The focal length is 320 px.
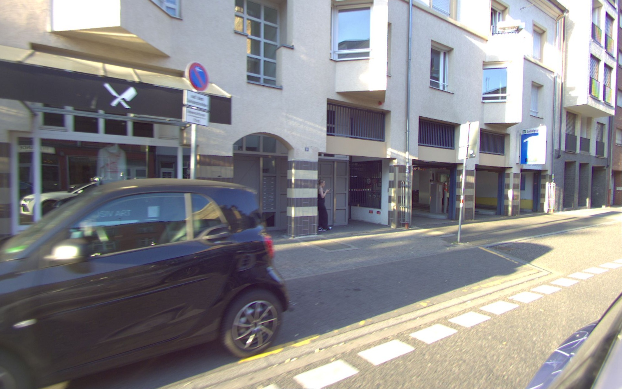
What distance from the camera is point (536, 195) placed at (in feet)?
58.6

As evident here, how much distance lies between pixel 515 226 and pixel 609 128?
17662 millimetres

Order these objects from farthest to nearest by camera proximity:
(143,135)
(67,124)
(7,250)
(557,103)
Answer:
(557,103) > (143,135) > (67,124) > (7,250)

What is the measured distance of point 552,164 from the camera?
1734 cm

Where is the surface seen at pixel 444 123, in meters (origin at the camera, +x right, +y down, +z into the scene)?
(5.35, -2.52, 12.52)

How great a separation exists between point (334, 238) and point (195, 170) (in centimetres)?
393

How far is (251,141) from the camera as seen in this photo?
1114 centimetres

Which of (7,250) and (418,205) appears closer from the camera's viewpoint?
(7,250)

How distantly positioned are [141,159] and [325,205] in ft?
20.0

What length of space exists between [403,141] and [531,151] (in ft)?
26.5

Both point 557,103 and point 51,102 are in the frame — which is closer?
point 51,102

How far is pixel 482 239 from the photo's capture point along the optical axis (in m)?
9.08

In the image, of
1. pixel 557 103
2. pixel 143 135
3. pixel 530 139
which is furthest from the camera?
pixel 557 103

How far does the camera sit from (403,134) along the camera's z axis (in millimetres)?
10882

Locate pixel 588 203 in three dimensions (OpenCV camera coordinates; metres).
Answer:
(18.17, 0.76, 20.78)

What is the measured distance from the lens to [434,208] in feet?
48.8

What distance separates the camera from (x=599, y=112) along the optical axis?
66.4ft

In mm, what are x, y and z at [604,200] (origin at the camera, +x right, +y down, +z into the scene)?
(21066, 644, 22730)

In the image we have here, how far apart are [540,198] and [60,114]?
831 inches

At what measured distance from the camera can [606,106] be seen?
18.8 meters

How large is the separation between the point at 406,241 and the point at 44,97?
8005 millimetres

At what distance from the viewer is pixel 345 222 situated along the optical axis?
11417 mm

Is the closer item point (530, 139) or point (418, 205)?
point (530, 139)
